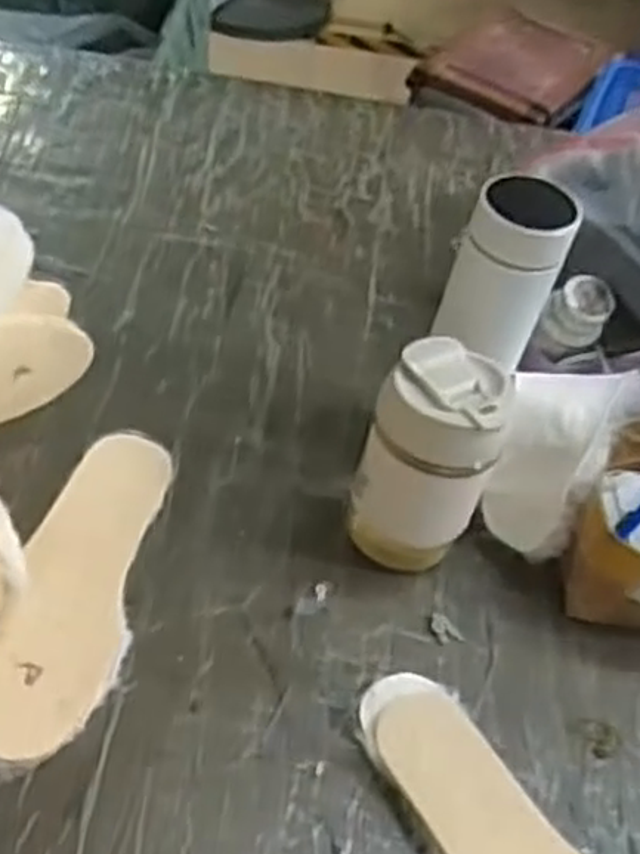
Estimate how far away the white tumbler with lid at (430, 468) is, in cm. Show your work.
Endpoints: (462, 343), (396, 571)
Actual size ~ 15.9 cm
Size in pixels = sqrt((462 - 396)**2 + (571 - 343)**2) = 237 px
Focal length ~ 1020 px
Distance from the camera = focal length * actual size / size in pixels = 1020 * 15.9 / 237 = 68.4 cm
